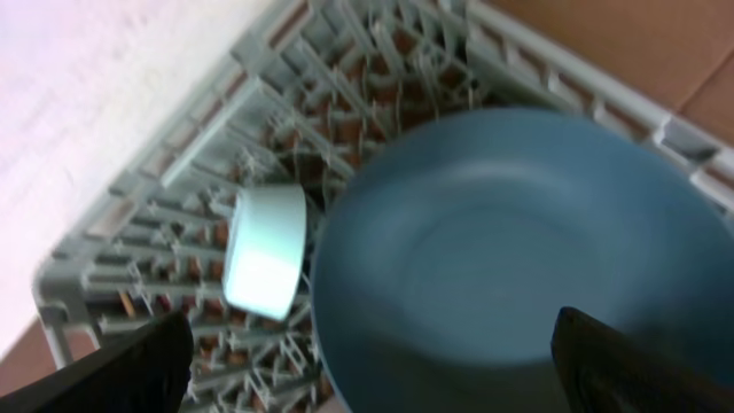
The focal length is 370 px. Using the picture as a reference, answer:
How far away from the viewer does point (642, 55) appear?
0.853 ft

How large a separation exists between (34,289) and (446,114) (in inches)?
18.11

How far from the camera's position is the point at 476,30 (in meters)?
0.30

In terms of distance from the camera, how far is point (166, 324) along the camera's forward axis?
0.278ft

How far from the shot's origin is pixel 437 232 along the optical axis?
0.25 meters

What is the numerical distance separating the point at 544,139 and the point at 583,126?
0.069ft

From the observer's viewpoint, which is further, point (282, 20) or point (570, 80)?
point (282, 20)

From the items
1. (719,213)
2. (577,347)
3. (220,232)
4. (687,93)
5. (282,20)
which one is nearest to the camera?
(577,347)

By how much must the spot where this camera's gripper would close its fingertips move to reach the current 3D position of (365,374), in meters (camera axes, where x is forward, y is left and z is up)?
(0.112, -0.001, -0.060)

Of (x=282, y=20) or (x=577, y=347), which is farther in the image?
(x=282, y=20)

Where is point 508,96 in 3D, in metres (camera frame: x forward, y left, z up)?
(0.329, -0.129, 0.096)

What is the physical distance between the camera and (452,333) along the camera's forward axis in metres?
0.23

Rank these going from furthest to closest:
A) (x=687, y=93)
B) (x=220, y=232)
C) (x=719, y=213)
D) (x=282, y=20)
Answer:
1. (x=220, y=232)
2. (x=282, y=20)
3. (x=687, y=93)
4. (x=719, y=213)

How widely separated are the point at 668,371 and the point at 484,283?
0.17 metres

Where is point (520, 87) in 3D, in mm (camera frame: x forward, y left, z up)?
(302, -128, 95)

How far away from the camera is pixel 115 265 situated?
439 mm

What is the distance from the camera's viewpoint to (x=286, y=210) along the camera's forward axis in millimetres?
293

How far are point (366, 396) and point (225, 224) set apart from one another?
11.24 inches

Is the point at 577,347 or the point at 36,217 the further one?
the point at 36,217

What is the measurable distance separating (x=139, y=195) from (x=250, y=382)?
23.2cm

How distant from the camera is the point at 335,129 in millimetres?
400

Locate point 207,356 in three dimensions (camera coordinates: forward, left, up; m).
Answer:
(0.398, 0.168, -0.163)

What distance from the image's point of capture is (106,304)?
43.1 centimetres

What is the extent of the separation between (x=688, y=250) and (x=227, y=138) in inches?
15.80

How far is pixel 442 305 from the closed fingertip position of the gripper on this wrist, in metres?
0.15

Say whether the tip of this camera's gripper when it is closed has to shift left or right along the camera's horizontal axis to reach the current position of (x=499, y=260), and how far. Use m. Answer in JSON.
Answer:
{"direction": "right", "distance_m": 0.084}

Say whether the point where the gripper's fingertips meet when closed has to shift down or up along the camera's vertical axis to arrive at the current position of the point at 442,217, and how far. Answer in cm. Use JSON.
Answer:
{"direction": "up", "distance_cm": 2.6}
